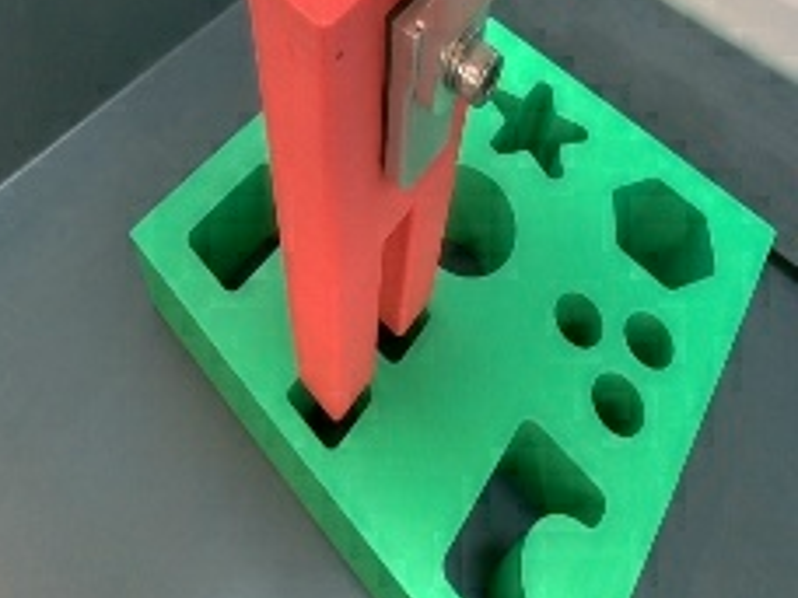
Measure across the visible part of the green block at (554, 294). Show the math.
Physical span: about 24.4 cm
Endpoints: (298, 491), (706, 178)
Span in the image = sqrt((706 - 298)^2 + (491 - 178)^2) = 514 px
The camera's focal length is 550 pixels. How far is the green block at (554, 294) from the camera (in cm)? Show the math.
Depth = focal length * physical span / span in the image = 550 * 24.4 / 514 = 26.1 cm
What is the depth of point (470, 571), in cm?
24.2
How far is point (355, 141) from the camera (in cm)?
12.7
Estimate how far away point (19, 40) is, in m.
0.310
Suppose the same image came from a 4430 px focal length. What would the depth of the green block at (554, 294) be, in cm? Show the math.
Depth = focal length * physical span / span in the image = 4430 * 24.4 / 514 = 210.3 cm
